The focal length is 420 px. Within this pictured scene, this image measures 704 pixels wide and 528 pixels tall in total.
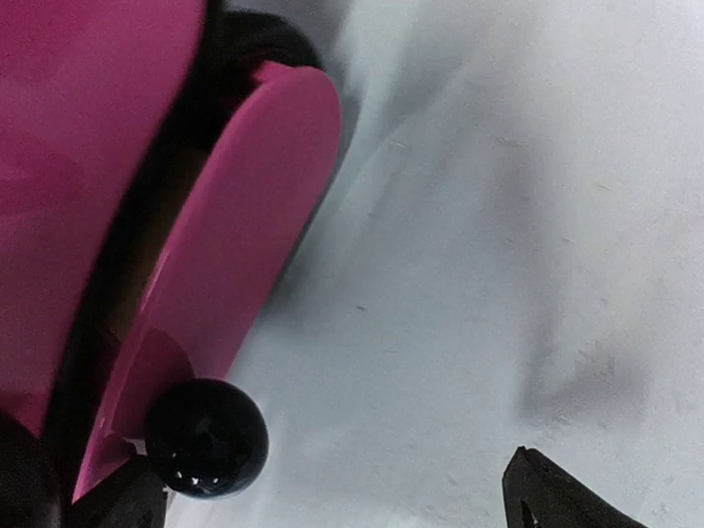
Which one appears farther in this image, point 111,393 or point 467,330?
point 467,330

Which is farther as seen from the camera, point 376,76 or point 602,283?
point 376,76

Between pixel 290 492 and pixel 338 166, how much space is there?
0.348 feet

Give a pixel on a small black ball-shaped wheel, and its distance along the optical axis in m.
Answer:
(206,439), 0.075 m

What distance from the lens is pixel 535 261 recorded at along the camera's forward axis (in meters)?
0.110

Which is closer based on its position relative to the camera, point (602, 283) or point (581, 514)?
point (581, 514)

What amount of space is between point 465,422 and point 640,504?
0.068 meters

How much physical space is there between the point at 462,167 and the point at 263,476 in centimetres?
11.7

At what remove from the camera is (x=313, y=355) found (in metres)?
0.123

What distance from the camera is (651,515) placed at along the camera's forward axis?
9.3cm

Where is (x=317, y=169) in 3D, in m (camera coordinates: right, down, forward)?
(-0.009, -0.024, 0.103)

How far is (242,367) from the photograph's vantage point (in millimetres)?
128

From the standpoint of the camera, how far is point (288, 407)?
0.123 meters

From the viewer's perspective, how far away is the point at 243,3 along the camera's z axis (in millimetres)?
141

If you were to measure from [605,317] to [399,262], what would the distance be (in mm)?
63

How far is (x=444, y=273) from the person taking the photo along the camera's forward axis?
116 millimetres

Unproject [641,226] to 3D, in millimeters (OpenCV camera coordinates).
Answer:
(86, -11, 103)

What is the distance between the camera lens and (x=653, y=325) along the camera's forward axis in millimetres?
100
